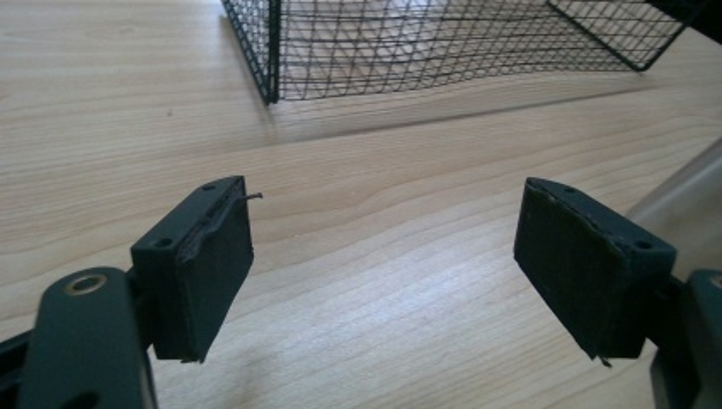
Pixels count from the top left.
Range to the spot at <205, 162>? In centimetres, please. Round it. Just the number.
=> 19
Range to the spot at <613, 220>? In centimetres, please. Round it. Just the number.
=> 8
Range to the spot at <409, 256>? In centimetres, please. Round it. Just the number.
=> 18
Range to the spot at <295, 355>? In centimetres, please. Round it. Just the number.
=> 14
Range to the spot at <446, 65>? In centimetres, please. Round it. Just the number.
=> 29
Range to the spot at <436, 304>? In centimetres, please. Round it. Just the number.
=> 16
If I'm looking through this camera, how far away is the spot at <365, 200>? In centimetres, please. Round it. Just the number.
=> 19
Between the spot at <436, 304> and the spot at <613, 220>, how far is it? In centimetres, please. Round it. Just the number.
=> 10
